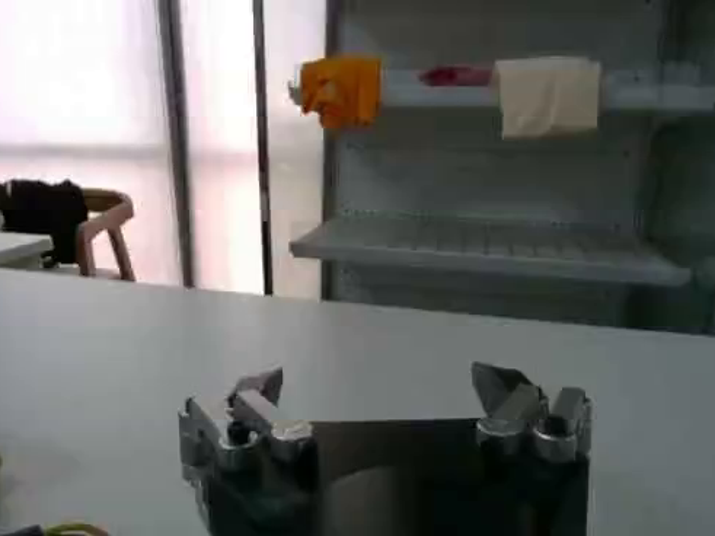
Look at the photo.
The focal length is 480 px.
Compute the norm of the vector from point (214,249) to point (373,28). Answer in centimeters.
106.2cm
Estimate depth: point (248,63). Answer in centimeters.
174.9cm
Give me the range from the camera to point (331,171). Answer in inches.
59.9in
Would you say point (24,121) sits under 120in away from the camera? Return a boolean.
True
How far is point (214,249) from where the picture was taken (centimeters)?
199.3cm
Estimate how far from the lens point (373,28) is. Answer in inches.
55.4in
